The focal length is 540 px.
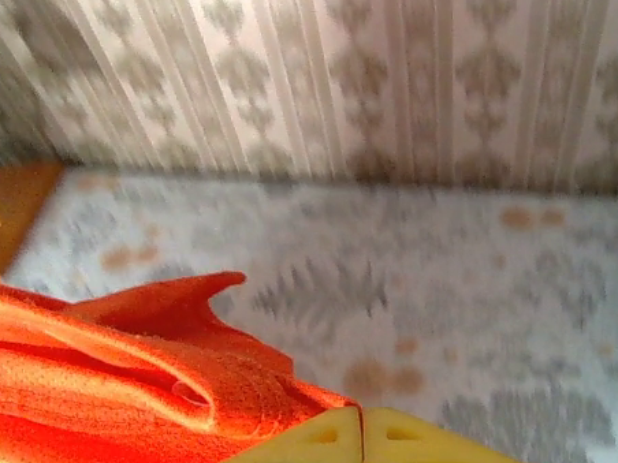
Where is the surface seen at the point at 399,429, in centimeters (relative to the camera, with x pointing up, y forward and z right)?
(-3.0, 8.0, 1.4)

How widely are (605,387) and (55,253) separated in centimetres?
67.0

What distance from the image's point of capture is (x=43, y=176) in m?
0.824

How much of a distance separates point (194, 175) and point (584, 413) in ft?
1.904

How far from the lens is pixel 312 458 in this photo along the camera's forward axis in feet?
0.238

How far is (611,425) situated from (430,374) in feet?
0.541

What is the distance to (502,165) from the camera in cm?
63.1

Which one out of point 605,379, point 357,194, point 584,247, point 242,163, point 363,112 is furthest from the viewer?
point 242,163

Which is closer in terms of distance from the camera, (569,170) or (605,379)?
(605,379)

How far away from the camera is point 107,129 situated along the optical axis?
2.570 feet

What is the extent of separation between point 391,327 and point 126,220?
40.2 cm

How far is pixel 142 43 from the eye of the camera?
0.649 m

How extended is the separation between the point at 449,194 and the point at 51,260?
0.523m

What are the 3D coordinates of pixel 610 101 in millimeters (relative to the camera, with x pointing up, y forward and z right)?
(136, 528, 314)

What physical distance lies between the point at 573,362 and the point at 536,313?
6.1cm

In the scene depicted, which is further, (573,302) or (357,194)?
(357,194)

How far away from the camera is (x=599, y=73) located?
1.673ft

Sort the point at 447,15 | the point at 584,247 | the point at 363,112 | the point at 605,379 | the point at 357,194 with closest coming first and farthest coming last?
the point at 605,379 < the point at 447,15 < the point at 584,247 < the point at 363,112 < the point at 357,194

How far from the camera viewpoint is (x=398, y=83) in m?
0.589

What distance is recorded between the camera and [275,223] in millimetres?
688

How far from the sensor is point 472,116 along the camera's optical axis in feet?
1.942

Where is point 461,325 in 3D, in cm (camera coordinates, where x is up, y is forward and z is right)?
(-9.7, 53.8, 15.7)

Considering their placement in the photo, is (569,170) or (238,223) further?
(238,223)
